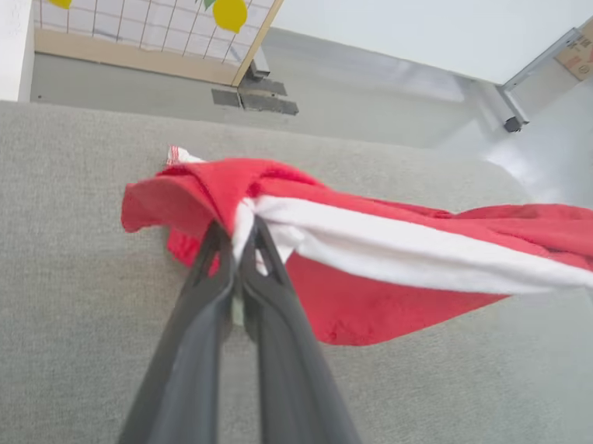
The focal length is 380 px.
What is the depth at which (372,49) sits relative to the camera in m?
1.194

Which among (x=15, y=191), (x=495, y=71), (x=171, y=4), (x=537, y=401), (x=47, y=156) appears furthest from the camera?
(x=495, y=71)

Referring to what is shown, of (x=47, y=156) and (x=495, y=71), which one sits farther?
(x=495, y=71)

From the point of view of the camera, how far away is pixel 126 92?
761 millimetres

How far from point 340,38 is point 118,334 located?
109.6 cm

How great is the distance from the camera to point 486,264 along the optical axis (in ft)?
0.482

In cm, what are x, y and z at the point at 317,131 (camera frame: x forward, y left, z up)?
(101.3, -5.4, 24.1)

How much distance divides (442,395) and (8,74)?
0.684 meters

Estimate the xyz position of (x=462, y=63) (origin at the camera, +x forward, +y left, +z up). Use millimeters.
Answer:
(1374, -558, 546)

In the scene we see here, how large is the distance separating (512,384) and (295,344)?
432 mm

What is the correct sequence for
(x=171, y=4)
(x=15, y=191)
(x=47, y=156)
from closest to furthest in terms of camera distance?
(x=15, y=191) → (x=47, y=156) → (x=171, y=4)

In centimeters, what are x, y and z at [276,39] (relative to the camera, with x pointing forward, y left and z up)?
(111.3, 5.8, 54.9)

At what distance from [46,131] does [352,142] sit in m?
0.356

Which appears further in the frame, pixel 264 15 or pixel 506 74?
pixel 506 74

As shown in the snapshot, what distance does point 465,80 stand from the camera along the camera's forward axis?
1.605 metres

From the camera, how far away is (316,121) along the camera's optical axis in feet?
3.418

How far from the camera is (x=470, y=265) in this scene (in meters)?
0.145

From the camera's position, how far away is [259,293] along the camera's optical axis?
0.080 m

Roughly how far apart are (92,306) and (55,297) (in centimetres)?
2.5

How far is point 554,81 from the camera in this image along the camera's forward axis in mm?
2112

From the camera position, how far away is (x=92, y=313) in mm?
234

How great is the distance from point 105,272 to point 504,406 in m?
0.386

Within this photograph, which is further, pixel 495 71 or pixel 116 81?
pixel 495 71
